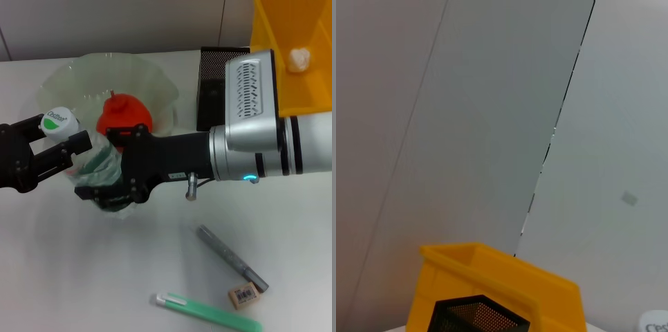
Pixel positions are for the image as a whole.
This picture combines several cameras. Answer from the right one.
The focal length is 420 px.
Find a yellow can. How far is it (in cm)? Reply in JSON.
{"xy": [496, 283], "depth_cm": 50.4}
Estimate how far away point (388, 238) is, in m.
0.570
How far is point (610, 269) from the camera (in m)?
0.856
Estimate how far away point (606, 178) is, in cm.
87.2
